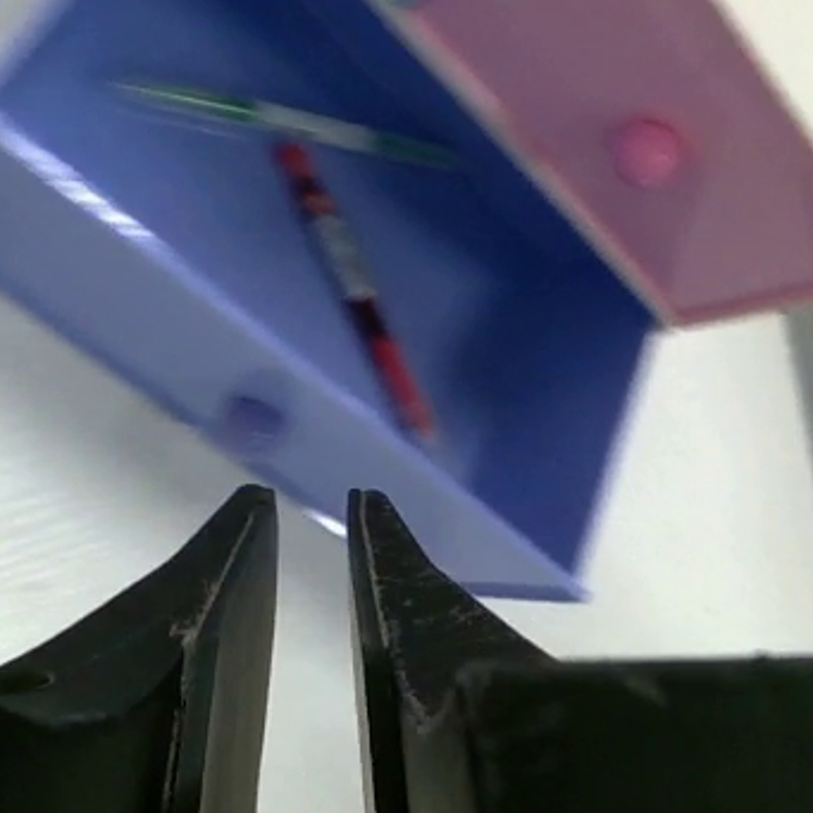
- Hey, how wide's the pink knob at x=652, y=151?
- 2.0cm
- What's the distance to the pink drawer at x=582, y=32 from the camera position?
a) 11.1cm
b) 16.6cm
c) 24.9cm
d) 37.5cm
- c)
